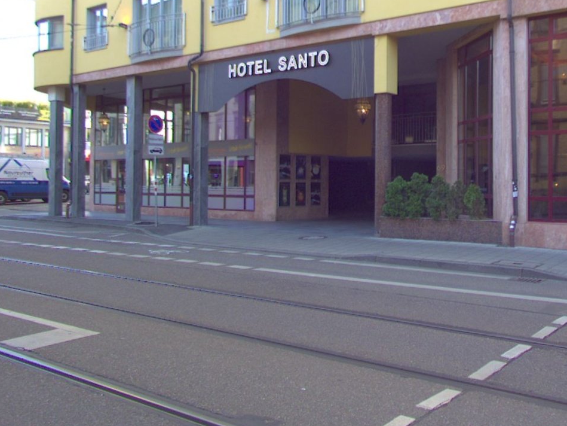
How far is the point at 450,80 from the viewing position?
1524cm

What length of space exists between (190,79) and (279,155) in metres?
4.48

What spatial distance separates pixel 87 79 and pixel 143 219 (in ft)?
17.9

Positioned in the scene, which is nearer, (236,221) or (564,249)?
(564,249)

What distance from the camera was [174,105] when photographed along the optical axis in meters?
28.2

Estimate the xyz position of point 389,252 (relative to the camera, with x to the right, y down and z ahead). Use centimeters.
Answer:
(218, 81, 1217)

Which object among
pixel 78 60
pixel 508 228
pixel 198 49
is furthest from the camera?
pixel 78 60

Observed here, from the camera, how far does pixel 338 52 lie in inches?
601

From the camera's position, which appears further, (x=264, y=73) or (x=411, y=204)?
(x=264, y=73)

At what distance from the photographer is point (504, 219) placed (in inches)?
486

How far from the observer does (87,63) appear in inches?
908

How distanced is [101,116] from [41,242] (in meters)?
9.96

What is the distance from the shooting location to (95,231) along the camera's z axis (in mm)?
21033

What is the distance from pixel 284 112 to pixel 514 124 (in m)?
10.3

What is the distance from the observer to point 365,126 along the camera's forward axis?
75.9 feet

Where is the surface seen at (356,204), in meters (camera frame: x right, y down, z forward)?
(3.90, -0.44, 31.56)

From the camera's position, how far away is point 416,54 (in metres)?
16.7

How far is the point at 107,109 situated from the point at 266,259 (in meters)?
18.9

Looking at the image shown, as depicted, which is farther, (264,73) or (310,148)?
(310,148)

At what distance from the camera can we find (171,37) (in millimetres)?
19753

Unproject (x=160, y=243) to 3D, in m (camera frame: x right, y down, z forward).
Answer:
(-3.12, 0.74, 16.40)

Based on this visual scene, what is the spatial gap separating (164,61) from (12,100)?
49215 millimetres

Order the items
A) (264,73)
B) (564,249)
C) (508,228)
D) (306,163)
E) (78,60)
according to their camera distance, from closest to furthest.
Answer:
(564,249) < (508,228) < (264,73) < (306,163) < (78,60)
